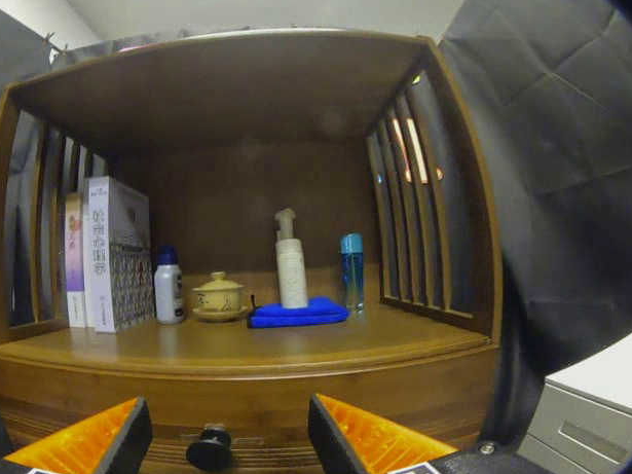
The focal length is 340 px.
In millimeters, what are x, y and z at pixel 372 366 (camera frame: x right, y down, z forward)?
(54, 122, 265)

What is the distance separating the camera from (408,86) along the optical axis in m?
0.419

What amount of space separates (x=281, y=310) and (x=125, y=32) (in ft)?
8.858

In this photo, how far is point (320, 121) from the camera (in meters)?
0.557

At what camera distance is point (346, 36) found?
0.322 metres

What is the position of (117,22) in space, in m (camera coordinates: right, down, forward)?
(-1.322, -1.979, 1.744)

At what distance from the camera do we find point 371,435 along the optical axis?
10.4 cm

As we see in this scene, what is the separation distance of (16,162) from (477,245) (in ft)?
3.855

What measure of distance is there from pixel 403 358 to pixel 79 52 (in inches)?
67.63

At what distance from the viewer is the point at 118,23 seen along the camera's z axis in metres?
1.753

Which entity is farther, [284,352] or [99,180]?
[99,180]

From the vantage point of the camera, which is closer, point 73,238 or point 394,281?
point 73,238

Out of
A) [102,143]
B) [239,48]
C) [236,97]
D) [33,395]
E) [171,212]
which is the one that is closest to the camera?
[33,395]

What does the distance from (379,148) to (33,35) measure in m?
1.534

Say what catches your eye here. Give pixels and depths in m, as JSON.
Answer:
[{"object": "small lidded pot", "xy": [218, 296], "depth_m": 0.468}, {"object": "folded blue cloth", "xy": [299, 314], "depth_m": 0.445}, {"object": "white bottle", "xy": [169, 287], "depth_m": 0.453}, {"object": "pump bottle", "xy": [290, 261], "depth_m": 0.531}, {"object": "countertop", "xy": [235, 347], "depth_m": 0.328}, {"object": "blue bottle", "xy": [352, 270], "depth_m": 0.537}]

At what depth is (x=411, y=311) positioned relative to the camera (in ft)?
1.590

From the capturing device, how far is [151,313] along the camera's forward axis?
1.658 ft

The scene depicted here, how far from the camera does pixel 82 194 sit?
1.371 ft
